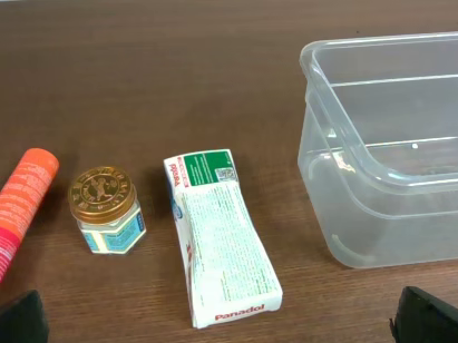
Suppose a grasp at the current spot misses the jar located at (x=105, y=207). Seen from the camera, which side of the empty grasp is the jar located at (x=105, y=207) on, left or right?
(a) right
(b) left
Answer: (b) left
Where should a robot be, right or left of the jar located at (x=105, y=207), to push it away from the side edge of the picture it's nearest?
(a) right
(b) left
Answer: (b) left
